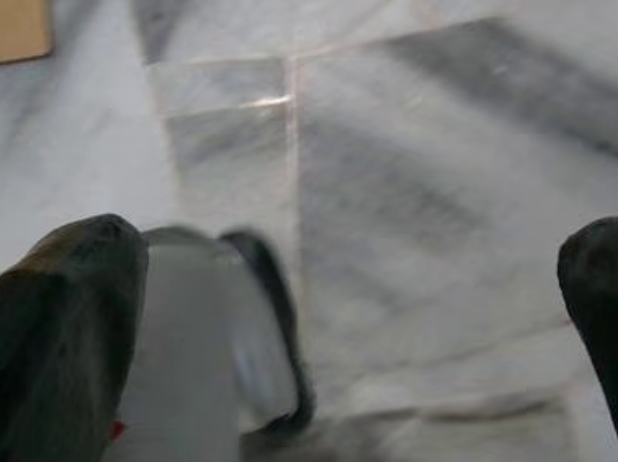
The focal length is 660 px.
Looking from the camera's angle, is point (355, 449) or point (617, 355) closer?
point (617, 355)

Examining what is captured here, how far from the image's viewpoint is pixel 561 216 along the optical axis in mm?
641

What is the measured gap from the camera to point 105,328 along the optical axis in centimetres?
8.3

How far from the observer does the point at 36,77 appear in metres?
0.617

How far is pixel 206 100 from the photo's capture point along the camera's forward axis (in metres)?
0.621

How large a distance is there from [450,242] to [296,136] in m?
0.179

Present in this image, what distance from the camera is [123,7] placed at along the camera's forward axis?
0.619 meters

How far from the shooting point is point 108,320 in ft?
0.276

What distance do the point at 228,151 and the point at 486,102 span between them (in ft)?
0.834

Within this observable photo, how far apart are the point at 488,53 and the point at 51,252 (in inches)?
24.30

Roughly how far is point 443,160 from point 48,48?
38.9 cm

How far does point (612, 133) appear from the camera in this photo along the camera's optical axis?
64.4 centimetres

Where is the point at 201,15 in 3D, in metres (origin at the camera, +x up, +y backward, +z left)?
(0.205, -0.622, 0.102)

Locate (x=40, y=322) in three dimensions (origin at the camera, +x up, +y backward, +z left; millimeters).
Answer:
(-9, -67, 27)

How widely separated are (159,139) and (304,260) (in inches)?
7.00

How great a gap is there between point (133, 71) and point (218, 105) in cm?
8.6

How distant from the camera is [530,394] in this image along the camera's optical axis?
25.03 inches

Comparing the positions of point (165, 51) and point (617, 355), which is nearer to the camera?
point (617, 355)

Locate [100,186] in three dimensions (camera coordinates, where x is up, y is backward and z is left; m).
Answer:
(0.042, -0.619, 0.194)

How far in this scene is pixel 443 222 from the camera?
0.634 meters
